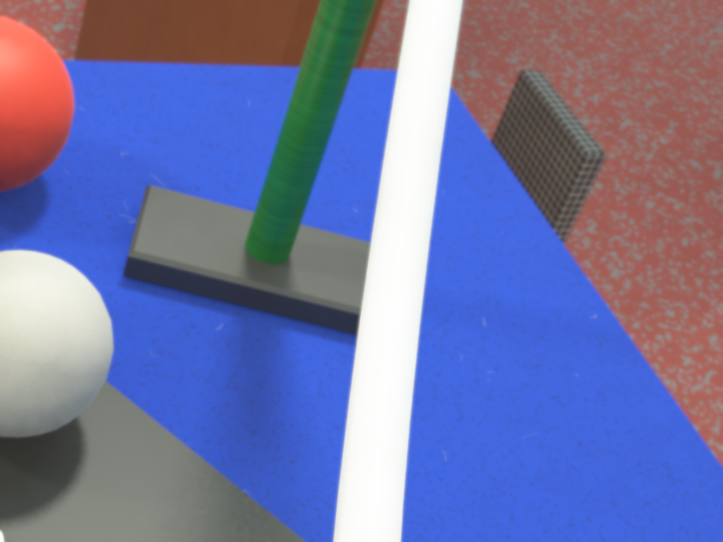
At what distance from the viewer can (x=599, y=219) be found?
246.7 cm

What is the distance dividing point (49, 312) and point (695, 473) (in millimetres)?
292

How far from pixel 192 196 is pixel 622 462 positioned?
22.0 cm

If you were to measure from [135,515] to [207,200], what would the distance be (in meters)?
0.18

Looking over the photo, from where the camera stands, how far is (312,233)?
67.5cm

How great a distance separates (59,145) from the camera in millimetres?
638

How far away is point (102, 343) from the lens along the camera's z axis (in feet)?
1.74

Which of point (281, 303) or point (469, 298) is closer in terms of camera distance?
point (281, 303)

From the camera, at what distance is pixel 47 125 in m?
0.62

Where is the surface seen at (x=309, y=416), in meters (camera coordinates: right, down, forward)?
(-0.021, 0.058, 0.606)

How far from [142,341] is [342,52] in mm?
142

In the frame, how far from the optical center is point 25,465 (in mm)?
543

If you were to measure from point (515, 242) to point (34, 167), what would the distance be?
24.2 cm

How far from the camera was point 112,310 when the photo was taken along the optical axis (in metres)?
0.62

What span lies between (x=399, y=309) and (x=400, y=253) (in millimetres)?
14

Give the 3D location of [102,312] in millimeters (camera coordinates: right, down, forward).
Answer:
(-92, 15, 535)

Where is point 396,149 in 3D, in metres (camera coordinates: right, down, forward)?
(0.008, -0.027, 0.335)

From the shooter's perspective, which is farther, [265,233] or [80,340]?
[265,233]

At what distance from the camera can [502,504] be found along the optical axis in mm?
599

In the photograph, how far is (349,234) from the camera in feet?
2.33

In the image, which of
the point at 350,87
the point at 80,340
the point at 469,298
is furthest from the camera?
the point at 350,87

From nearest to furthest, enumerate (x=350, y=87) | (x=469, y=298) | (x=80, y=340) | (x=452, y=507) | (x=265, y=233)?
(x=80, y=340) < (x=452, y=507) < (x=265, y=233) < (x=469, y=298) < (x=350, y=87)

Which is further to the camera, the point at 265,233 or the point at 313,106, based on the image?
the point at 265,233
